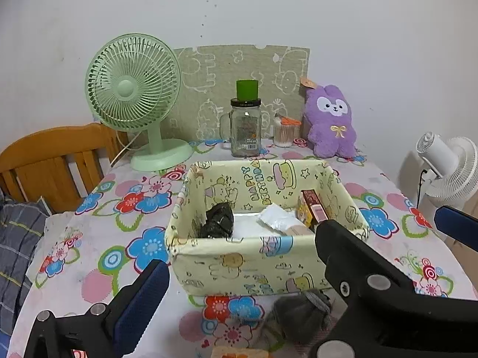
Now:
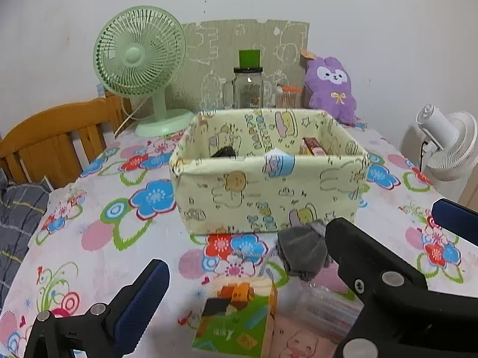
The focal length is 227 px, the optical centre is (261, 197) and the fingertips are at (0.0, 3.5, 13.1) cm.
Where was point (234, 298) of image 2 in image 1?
out of view
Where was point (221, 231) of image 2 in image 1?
[218, 295]
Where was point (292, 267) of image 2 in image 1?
[287, 337]
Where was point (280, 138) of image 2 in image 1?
[278, 190]
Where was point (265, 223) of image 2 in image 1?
[262, 289]
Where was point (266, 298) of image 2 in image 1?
out of view
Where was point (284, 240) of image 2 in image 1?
[280, 312]
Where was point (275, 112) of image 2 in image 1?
[273, 164]
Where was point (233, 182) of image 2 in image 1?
[229, 261]
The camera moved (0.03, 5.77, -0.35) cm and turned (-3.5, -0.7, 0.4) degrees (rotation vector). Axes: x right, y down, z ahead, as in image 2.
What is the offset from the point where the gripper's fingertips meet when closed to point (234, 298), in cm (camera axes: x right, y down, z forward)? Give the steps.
In image 1: out of view, so can't triangulate
Depth by eye ≈ 16.0 cm
Right of the camera ≈ -2.1 cm
Down from the camera ≈ 7.8 cm
From the fingertips = (right, down, depth) - fingertips = (-2.1, 7.8, 16.0) - (0.0, 3.5, 13.1) = (-2.1, 4.3, 2.9) cm
Would closing now pinch that exact spot? no
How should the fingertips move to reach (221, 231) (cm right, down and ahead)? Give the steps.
In image 1: (218, 295)
Lens distortion: too large to triangulate
Depth by eye ≈ 24.2 cm
Right of the camera ≈ -4.4 cm
Down from the camera ≈ 3.7 cm
From the fingertips = (right, down, depth) - fingertips = (-4.4, 3.7, 24.2) - (0.0, 3.5, 13.1) = (-4.4, 0.2, 11.1) cm
Would closing now pinch that exact spot? no
